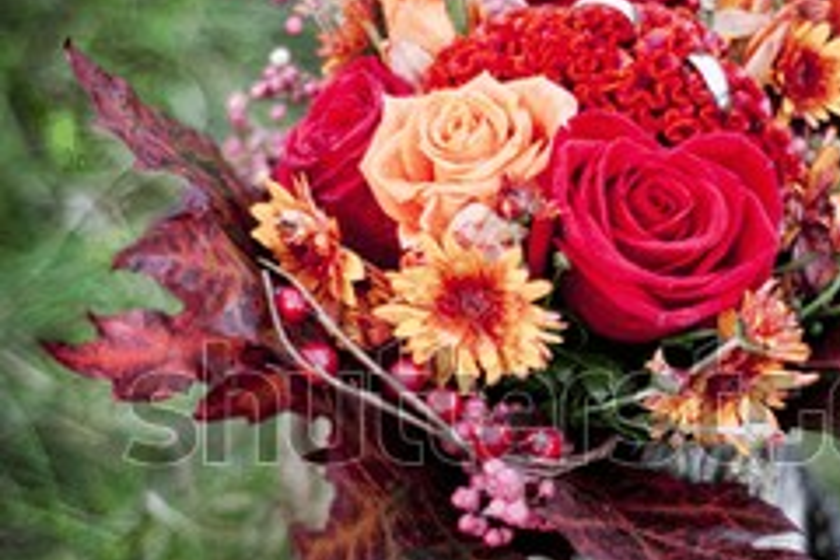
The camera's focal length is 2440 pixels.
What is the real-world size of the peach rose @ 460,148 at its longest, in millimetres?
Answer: 60 mm.
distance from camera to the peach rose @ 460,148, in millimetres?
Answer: 659 mm.
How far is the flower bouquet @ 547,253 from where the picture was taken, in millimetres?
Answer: 673 mm.
